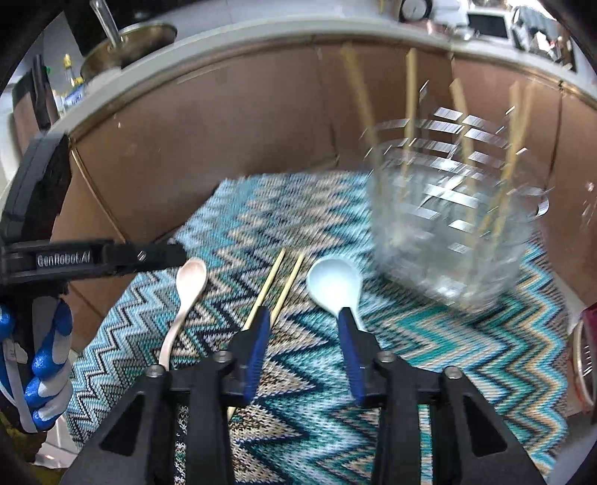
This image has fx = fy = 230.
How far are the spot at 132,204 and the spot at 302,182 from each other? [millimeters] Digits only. 370
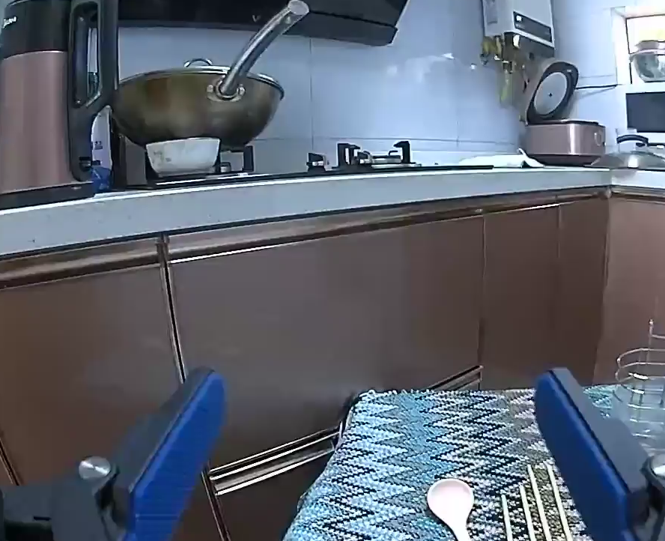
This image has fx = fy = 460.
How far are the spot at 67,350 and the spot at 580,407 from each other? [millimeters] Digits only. 509
